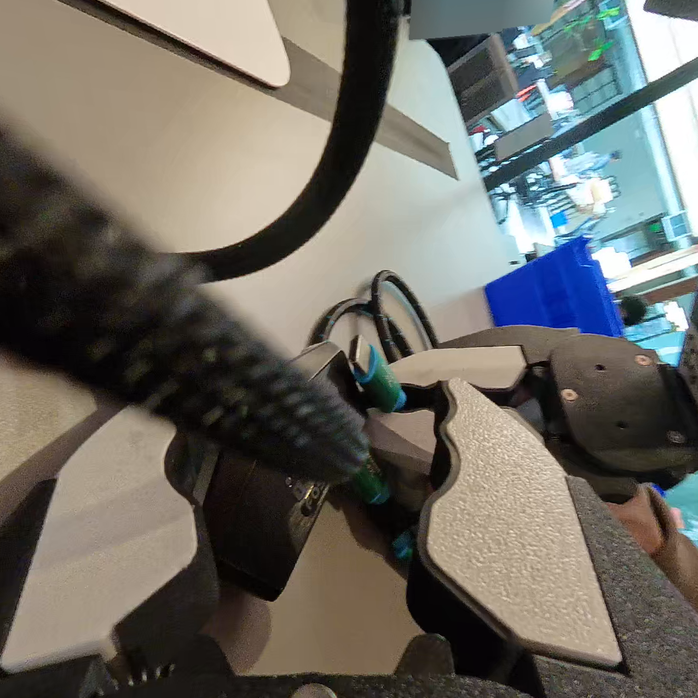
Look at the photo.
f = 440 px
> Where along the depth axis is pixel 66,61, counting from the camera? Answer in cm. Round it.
16
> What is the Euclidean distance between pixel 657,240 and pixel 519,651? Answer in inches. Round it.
251
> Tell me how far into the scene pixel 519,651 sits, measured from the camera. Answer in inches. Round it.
2
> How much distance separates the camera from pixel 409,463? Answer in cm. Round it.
19
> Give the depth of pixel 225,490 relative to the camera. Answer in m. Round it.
0.12
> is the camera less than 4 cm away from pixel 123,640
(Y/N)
N
